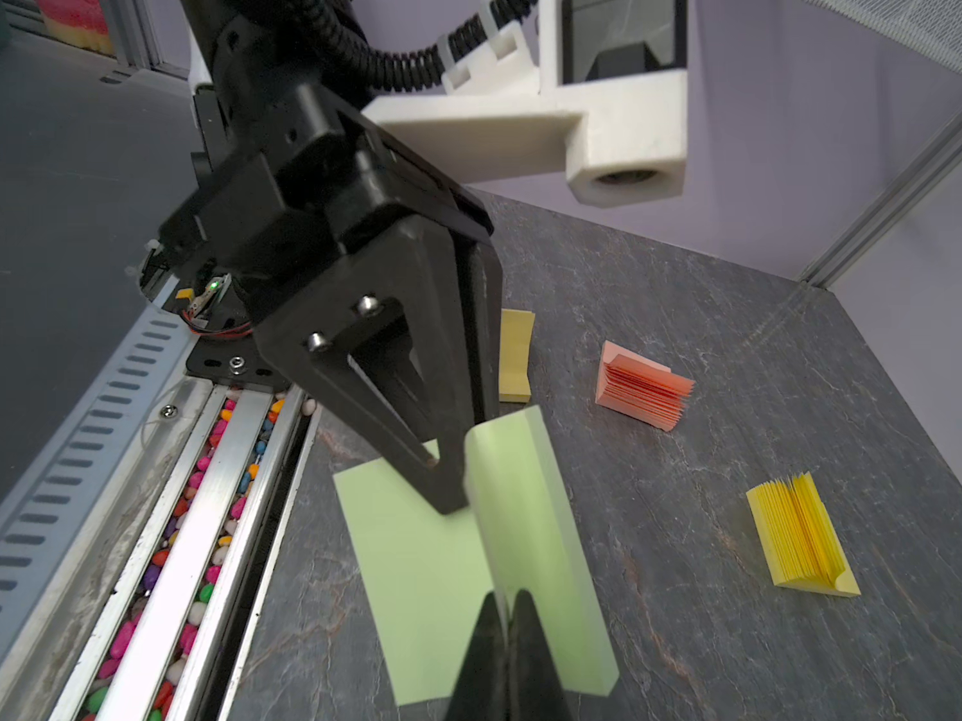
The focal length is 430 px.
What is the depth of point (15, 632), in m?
0.22
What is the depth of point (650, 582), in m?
0.32
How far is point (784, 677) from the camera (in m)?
0.31
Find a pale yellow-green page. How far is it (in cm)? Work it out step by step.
Location: (514, 483)
Opposite edges: (493, 574), (581, 547)
Apparent span = √((581 − 493)² + (574 − 547)²) = 92 px
True span ≈ 2.3 cm
Depth = focal length × true span / apparent span = 430 × 2.3 / 92 = 10.7 cm
